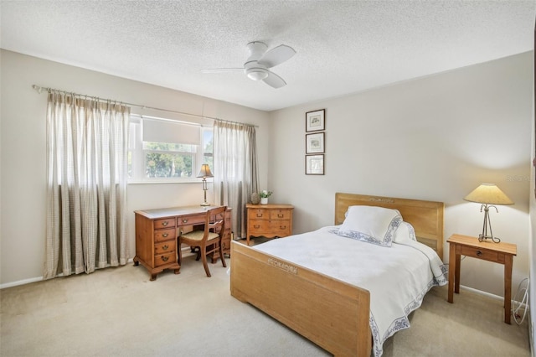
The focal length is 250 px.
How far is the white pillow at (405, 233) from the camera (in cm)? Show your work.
Edge pixels: (393, 239), (416, 239)
Physical span ≈ 27.9 cm
Apparent span = 416 − 393 = 23 px
Depth = focal length × physical span / apparent span = 250 × 27.9 / 23 = 303.3 cm
